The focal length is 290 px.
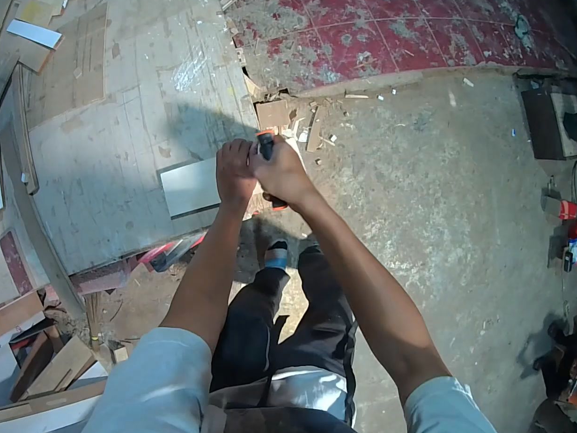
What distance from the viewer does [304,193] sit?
36.7 cm

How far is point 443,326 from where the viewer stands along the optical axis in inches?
57.99

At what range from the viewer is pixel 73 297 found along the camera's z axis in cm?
58.9

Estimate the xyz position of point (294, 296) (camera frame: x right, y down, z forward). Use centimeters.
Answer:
(2.9, 38.9, 137.8)

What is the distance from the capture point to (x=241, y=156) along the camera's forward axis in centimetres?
54.6

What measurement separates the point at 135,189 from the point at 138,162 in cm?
6.5

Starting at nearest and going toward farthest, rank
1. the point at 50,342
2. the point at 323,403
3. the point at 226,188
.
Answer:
1. the point at 323,403
2. the point at 226,188
3. the point at 50,342

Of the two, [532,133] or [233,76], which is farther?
[532,133]

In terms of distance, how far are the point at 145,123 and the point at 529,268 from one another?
7.474 ft

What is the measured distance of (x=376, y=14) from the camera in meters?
1.104

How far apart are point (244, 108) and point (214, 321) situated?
17.91 inches

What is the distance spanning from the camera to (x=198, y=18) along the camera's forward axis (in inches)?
21.89

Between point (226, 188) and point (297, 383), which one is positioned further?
point (226, 188)

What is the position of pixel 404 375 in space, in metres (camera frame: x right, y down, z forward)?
(0.144, 0.187, 0.290)

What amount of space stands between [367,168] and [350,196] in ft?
0.514

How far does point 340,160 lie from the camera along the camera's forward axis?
4.333 feet

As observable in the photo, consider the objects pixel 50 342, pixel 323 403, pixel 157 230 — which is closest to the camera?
pixel 323 403

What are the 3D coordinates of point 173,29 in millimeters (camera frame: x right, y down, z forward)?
(-270, -467, 556)

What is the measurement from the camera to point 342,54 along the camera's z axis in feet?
3.752

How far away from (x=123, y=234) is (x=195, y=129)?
29.6cm

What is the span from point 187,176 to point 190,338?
39.8cm

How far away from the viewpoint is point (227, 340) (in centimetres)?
50.4
